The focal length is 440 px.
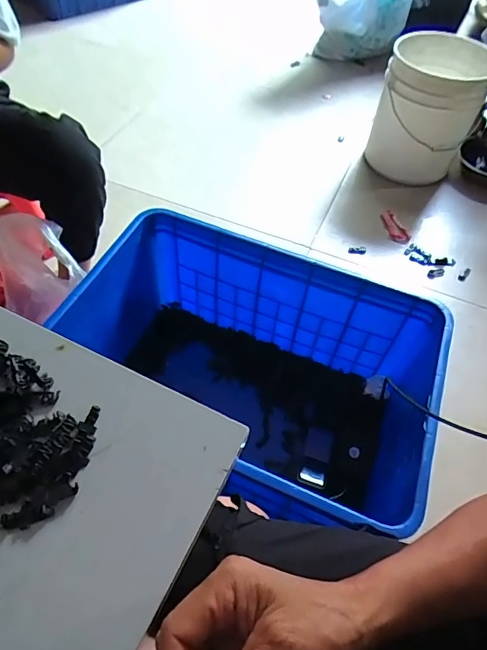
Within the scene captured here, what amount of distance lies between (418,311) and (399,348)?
0.098 meters

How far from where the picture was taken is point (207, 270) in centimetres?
93.8

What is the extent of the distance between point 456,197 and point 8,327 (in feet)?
4.694

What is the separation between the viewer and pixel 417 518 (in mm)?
544

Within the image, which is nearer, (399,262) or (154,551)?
(154,551)

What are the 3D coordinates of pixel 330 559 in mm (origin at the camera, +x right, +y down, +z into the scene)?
(73, 197, 370)

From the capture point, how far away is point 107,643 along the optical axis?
0.261 m

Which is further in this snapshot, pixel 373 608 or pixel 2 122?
pixel 2 122

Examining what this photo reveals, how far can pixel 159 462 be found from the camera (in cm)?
32.8

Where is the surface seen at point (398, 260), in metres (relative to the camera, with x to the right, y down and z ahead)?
(0.451, -0.188, 1.282)

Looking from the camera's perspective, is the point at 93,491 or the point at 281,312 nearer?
the point at 93,491

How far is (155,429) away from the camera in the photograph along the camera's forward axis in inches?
13.43

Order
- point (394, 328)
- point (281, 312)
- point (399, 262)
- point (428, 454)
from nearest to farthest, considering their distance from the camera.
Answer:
point (428, 454), point (394, 328), point (281, 312), point (399, 262)

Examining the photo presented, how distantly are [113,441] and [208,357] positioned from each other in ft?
2.199

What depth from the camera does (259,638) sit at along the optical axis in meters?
0.227

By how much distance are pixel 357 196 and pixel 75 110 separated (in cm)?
153.1

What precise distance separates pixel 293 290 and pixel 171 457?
1.882ft

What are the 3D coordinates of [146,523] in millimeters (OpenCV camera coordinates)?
(-66, 136, 303)

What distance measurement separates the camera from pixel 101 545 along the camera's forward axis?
29.2 cm

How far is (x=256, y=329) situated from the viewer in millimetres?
1017

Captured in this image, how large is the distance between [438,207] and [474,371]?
58.1 cm

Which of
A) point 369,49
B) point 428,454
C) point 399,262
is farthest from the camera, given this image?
point 369,49

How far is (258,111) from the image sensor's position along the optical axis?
184.4cm
